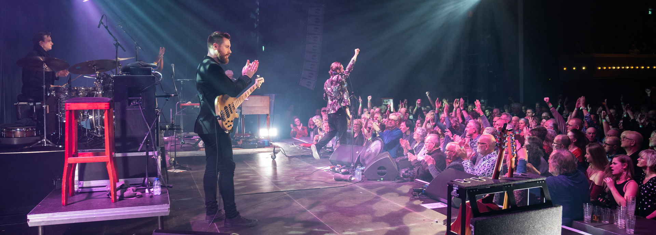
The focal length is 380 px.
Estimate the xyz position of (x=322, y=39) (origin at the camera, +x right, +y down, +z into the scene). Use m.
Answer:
(-0.18, -2.45, 12.04)

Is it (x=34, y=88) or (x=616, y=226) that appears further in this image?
(x=34, y=88)

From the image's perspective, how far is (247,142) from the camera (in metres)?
9.34

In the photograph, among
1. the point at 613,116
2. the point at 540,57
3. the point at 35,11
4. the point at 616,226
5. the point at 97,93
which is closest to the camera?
the point at 616,226

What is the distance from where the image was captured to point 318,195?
15.6ft

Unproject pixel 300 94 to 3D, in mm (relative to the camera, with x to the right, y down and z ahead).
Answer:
(-914, -740, 12602)

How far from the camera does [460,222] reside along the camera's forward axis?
242cm

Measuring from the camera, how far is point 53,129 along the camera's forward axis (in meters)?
6.04

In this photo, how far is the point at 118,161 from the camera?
3.79m

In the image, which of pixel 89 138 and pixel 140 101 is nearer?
pixel 140 101

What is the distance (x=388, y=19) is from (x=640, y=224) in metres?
10.3

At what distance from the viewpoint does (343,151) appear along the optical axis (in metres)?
6.62

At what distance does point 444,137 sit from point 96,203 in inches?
189

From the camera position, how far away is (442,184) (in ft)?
14.1

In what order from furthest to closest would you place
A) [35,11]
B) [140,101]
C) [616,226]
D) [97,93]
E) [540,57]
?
[540,57] > [35,11] > [97,93] > [140,101] > [616,226]

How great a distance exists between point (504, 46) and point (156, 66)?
10.9 metres

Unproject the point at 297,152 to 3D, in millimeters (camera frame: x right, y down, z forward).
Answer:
(-703, 809, 8820)

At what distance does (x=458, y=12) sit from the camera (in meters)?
12.9

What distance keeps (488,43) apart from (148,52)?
1070 cm

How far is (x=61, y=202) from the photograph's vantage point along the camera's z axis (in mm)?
3195

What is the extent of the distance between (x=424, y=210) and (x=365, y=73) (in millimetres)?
8786

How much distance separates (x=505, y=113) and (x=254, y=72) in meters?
4.53
